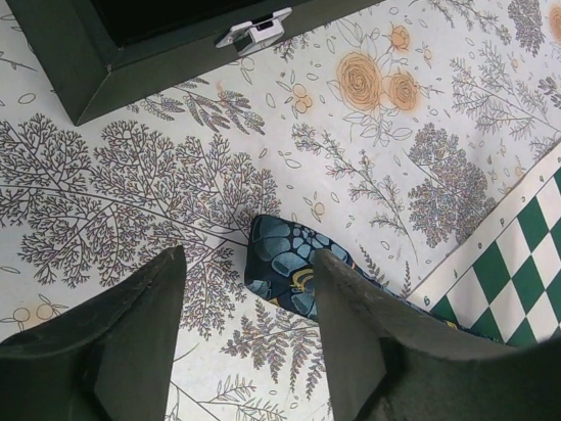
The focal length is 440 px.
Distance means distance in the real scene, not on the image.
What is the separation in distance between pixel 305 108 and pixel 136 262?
135 mm

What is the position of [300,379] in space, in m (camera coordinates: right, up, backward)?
(0.011, -0.097, -0.254)

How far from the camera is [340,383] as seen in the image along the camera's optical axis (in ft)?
0.344

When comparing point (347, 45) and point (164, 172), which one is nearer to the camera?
point (164, 172)

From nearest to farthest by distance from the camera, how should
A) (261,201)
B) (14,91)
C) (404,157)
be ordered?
(14,91)
(261,201)
(404,157)

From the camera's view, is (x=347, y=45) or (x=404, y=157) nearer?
(x=347, y=45)

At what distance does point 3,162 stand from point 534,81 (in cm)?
43.5

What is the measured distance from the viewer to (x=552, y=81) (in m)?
0.431

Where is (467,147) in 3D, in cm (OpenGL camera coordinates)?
(14.6, 4.9, -35.2)

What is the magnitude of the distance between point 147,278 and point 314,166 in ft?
0.570

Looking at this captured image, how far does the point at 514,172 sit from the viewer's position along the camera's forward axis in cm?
38.6

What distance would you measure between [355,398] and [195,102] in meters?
0.179

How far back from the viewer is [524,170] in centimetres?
39.5

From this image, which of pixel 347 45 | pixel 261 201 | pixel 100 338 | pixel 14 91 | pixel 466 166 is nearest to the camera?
pixel 100 338

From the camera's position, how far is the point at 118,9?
0.200m

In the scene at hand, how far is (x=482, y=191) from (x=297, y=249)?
213 millimetres

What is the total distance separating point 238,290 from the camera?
23.5 centimetres

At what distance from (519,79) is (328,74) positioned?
222 mm

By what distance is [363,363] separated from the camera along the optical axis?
83 millimetres

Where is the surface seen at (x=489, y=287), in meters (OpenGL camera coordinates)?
(0.163, -0.060, -0.353)

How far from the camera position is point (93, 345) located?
6.8 cm

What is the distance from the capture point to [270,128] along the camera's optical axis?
25.3 centimetres

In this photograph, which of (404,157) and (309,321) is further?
(404,157)
